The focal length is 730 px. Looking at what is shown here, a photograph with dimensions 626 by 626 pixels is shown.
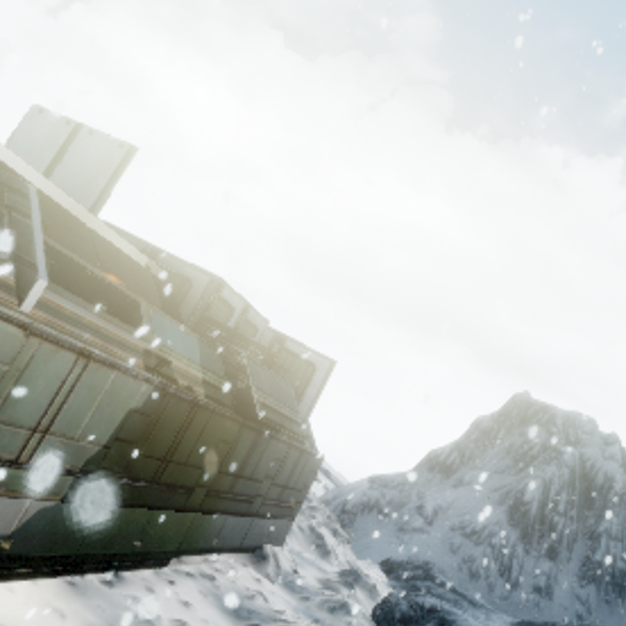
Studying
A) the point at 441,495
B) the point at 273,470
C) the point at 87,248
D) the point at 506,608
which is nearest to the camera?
the point at 87,248

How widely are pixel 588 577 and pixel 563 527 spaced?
6.71 ft

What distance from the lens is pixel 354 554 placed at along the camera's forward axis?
32962 millimetres

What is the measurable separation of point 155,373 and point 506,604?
2543 centimetres

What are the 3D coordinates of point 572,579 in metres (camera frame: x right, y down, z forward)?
(10.87, 10.70, 33.36)

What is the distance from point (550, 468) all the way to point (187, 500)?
85.9ft

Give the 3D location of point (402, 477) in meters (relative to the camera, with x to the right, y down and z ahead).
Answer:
(4.66, 8.12, 40.49)

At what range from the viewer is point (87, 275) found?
1587 centimetres

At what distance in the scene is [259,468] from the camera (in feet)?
55.0

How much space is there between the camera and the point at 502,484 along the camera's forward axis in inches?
1477

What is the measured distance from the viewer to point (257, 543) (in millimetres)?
18947

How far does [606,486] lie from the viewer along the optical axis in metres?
35.6

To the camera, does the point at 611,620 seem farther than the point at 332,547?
Yes

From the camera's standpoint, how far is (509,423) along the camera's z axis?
133 feet

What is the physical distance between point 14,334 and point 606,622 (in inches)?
1229

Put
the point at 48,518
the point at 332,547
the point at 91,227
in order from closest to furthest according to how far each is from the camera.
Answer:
the point at 48,518 → the point at 91,227 → the point at 332,547

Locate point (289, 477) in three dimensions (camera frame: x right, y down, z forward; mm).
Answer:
(-604, 3839, 19105)

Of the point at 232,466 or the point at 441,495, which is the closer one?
the point at 232,466

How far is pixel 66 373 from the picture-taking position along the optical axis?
29.2 feet

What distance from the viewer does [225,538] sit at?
16667mm

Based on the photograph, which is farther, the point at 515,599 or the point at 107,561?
the point at 515,599

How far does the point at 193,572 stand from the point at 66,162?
9644 millimetres

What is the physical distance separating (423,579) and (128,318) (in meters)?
19.3
